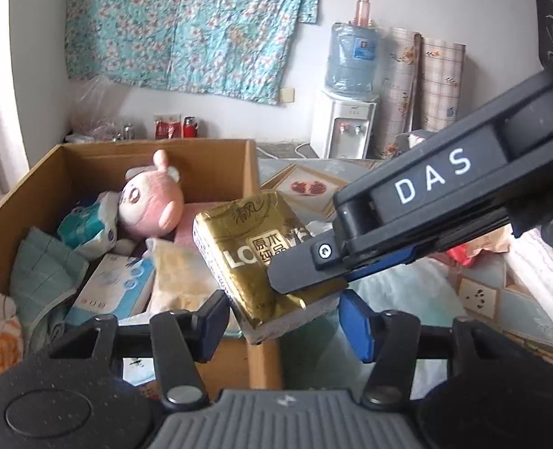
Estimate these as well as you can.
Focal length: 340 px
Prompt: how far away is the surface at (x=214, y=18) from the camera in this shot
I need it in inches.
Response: The camera sees the surface at (x=214, y=18) at a depth of 60.8 in.

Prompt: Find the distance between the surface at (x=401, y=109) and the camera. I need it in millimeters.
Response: The distance from the camera to the surface at (x=401, y=109) is 1740 mm.

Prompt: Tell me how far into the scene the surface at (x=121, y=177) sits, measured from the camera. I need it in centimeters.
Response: Measured from the camera, the surface at (x=121, y=177) is 44.7 cm away.

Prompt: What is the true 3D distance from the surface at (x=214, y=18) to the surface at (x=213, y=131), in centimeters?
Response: The direct distance between the surface at (x=214, y=18) and the surface at (x=213, y=131) works out to 67.4 cm.

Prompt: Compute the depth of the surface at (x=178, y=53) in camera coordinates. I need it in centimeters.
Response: The surface at (x=178, y=53) is at a depth of 162.4 cm.

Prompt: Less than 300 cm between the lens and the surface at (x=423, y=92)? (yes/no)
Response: yes

